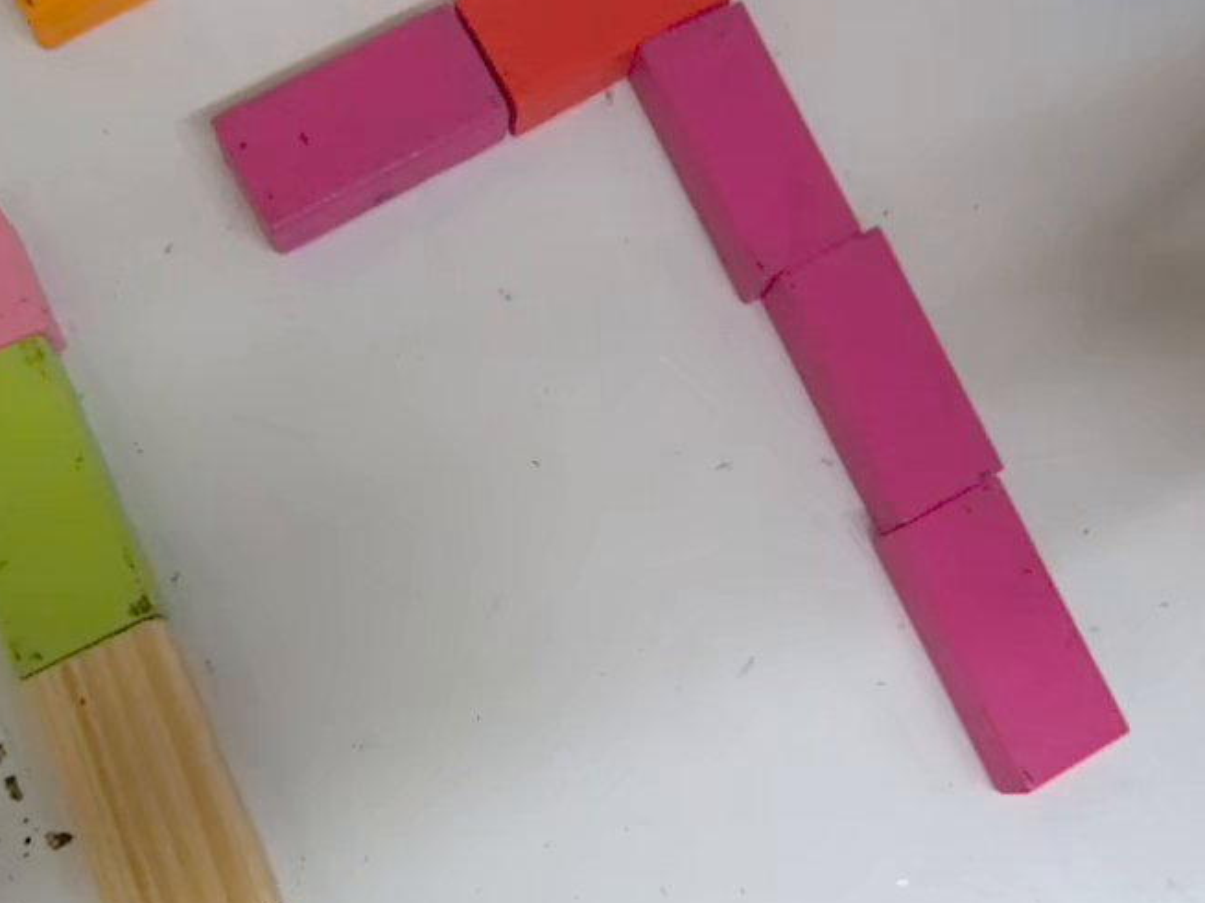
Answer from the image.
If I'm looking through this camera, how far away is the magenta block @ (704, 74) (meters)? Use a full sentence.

From where the picture was taken, the magenta block @ (704, 74) is about 0.282 meters away.

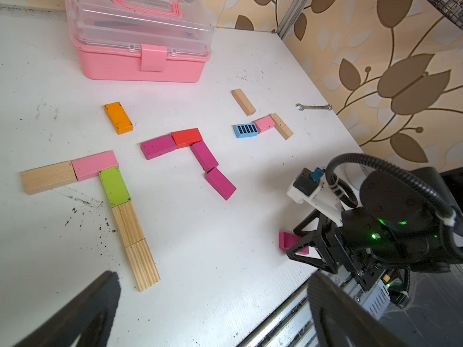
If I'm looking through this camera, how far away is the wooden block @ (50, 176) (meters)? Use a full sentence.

From where the picture was taken, the wooden block @ (50, 176) is about 0.279 meters away.

